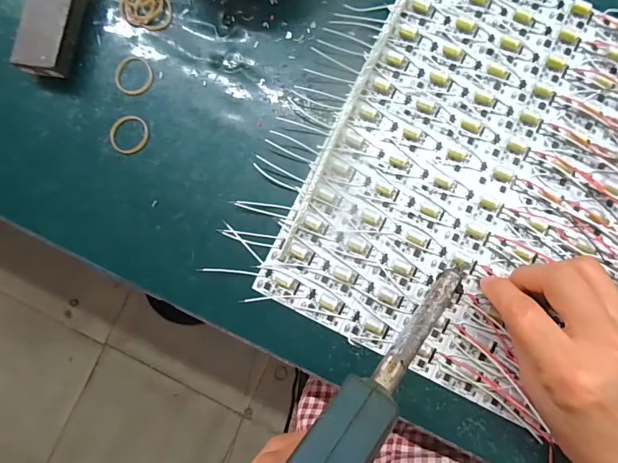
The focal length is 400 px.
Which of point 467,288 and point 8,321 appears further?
point 8,321

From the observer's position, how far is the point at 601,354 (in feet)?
0.604

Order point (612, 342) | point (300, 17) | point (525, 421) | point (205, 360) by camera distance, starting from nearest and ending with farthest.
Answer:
point (612, 342), point (525, 421), point (300, 17), point (205, 360)

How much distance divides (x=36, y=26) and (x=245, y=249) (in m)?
0.228

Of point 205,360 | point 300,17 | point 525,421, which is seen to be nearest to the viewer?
point 525,421

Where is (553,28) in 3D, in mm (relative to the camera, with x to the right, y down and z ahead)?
(178, -148, 279)

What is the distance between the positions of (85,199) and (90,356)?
90.4 centimetres

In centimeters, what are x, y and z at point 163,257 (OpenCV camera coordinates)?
(-10.5, 1.9, 30.5)

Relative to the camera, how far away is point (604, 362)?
0.181m

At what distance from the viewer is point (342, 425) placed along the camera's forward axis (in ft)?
0.544

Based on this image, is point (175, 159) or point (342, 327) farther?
point (175, 159)

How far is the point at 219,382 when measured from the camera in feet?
3.460

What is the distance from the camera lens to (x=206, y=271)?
29.4 centimetres

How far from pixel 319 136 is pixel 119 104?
157 millimetres

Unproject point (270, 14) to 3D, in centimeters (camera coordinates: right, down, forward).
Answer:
(-2.9, -16.6, 31.3)

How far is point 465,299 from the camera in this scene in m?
0.270

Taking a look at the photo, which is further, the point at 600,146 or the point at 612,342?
the point at 600,146

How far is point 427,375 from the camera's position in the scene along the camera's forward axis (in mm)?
270

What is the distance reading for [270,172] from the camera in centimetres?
29.5

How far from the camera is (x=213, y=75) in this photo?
1.032 ft

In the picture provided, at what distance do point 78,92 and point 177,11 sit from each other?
0.099 m

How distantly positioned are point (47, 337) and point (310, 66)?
1.075m

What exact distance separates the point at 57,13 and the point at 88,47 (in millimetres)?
28
